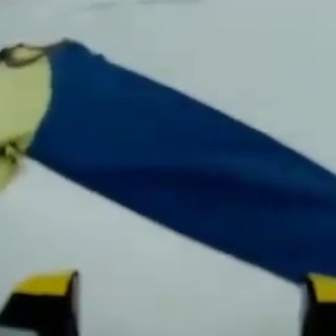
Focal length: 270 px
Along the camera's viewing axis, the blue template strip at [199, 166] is 0.20 m out.
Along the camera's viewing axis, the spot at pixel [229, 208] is 0.18 m out.
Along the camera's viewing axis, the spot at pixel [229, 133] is 0.21 m out.
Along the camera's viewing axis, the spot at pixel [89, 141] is 0.23 m out.
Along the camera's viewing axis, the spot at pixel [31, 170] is 0.23 m out.
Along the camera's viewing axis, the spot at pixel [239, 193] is 0.18 m out.
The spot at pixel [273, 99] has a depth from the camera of 0.24 m.
